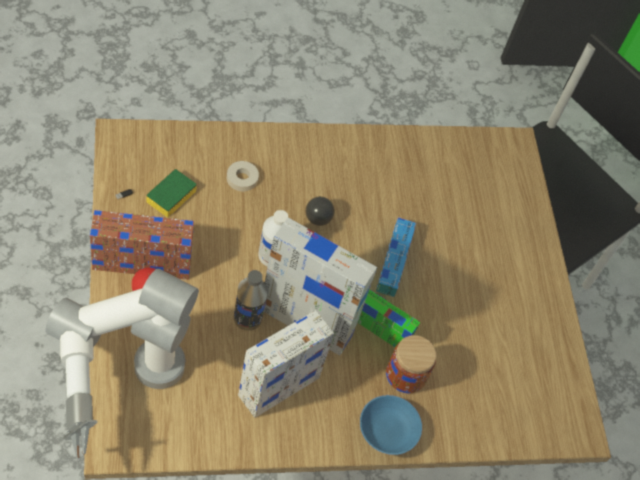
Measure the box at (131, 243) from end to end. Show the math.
Actual size ≈ 20.4 cm
Edges: (90, 239), (191, 250)
Apparent size = √((191 − 90)² + (250 − 239)²) = 102 px
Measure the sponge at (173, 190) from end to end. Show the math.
Actual size ≈ 10.2 cm
Edges: (156, 208), (187, 177)
Apparent size = √((187 − 156)² + (208 − 177)²) = 44 px
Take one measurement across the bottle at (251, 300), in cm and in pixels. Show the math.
Actual size ≈ 6.1 cm
Edges: (236, 297), (265, 303)
Apparent size = √((265 − 236)² + (303 − 297)²) = 30 px
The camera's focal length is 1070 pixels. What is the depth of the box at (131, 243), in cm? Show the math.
Distance = focal length × actual size / apparent size = 1070 × 20.4 / 102 = 214.0 cm
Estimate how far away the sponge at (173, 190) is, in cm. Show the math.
Distance = focal length × actual size / apparent size = 1070 × 10.2 / 44 = 248.0 cm
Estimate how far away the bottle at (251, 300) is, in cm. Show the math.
Distance = focal length × actual size / apparent size = 1070 × 6.1 / 30 = 217.6 cm
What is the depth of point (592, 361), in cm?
342.4
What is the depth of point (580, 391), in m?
2.28
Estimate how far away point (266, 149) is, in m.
2.51
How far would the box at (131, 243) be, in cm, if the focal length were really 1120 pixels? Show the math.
Distance = focal length × actual size / apparent size = 1120 × 20.4 / 102 = 224.0 cm
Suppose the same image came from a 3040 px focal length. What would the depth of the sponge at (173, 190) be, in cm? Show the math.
Distance = focal length × actual size / apparent size = 3040 × 10.2 / 44 = 704.7 cm
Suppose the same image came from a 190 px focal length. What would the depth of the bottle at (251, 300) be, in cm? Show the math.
Distance = focal length × actual size / apparent size = 190 × 6.1 / 30 = 38.6 cm
